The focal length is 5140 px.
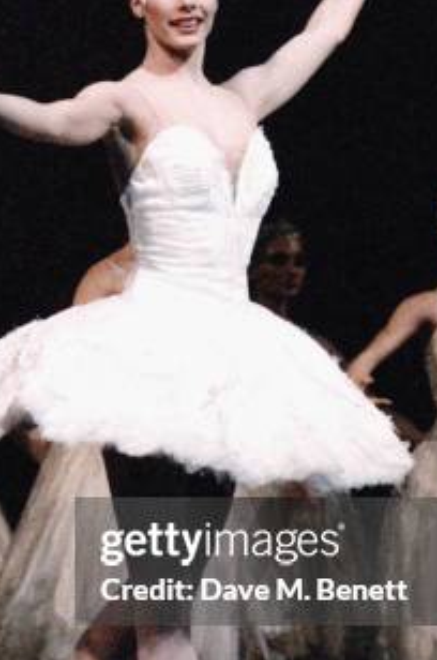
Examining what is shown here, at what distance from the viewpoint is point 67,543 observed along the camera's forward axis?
872 centimetres

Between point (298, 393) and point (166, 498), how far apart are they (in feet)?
0.84

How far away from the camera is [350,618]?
872cm

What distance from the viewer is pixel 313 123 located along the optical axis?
882cm

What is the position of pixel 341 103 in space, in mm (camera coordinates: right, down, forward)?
(211, -388, 8823)

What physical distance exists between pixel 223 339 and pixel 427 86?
1.26 m

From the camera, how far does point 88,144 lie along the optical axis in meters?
8.27

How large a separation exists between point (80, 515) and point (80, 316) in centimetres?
85

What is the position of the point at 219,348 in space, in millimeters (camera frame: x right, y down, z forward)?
(2, 27, 7633)

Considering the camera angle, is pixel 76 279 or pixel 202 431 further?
pixel 76 279

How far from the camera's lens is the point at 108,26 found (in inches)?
340

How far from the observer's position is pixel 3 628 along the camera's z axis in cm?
890

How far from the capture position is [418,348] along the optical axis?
9.14 metres

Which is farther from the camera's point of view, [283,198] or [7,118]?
[283,198]

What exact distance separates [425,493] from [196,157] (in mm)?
1346

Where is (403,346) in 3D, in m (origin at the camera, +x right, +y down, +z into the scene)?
(0.33, 0.03, 9.10)

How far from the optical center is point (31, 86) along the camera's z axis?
8663 millimetres

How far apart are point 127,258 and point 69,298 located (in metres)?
0.12

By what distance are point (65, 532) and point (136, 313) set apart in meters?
1.13

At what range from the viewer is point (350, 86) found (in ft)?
29.0
